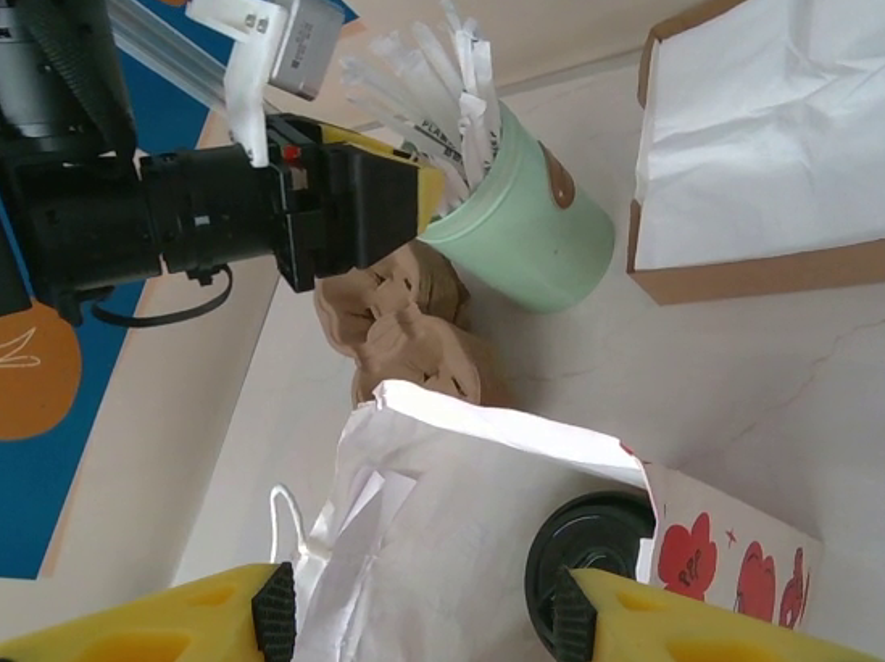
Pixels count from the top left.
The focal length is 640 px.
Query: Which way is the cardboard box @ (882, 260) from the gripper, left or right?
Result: right
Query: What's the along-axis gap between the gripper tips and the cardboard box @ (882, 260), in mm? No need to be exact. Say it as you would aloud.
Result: two hundred seventy-one millimetres
